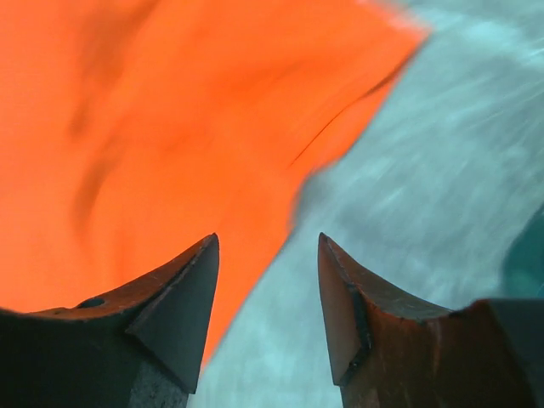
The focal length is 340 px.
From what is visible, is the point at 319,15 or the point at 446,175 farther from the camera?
the point at 446,175

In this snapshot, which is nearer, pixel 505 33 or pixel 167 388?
pixel 167 388

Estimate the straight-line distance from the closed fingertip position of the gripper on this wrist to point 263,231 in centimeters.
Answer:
12.3

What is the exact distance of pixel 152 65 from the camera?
0.805 ft

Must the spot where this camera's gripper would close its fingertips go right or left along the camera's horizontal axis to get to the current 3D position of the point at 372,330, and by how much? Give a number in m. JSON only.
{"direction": "right", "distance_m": 0.023}

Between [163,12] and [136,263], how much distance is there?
19.8cm

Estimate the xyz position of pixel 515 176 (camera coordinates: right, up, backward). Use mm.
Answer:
(181, 20, -253)

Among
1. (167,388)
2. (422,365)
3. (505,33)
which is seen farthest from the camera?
(505,33)

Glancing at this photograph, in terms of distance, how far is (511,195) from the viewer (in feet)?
0.842

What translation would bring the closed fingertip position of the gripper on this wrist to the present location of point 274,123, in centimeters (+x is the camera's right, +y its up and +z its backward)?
(0.2, 7.7, -10.2)

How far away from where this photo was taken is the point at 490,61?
235 millimetres

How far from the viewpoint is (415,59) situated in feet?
0.779

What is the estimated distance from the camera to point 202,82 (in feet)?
0.808

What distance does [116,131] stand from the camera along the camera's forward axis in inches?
10.13

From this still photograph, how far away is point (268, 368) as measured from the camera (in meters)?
0.302

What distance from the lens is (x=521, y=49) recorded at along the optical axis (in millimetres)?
233

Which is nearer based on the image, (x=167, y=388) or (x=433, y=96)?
(x=167, y=388)

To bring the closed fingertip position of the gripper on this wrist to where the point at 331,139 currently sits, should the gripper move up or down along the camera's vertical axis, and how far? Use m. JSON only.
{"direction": "up", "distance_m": 0.066}

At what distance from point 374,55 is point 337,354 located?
0.212 meters

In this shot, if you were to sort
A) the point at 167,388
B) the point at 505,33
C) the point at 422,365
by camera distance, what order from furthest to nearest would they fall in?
the point at 505,33 > the point at 167,388 > the point at 422,365

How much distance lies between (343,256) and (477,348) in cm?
8.2

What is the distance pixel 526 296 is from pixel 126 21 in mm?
375

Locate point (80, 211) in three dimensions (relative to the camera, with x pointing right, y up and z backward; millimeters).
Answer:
(-164, -7, -274)

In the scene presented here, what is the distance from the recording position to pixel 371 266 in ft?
0.902

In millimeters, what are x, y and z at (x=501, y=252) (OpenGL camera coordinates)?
(181, -40, -267)

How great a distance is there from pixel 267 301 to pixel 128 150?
0.549 ft

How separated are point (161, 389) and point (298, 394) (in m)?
0.268
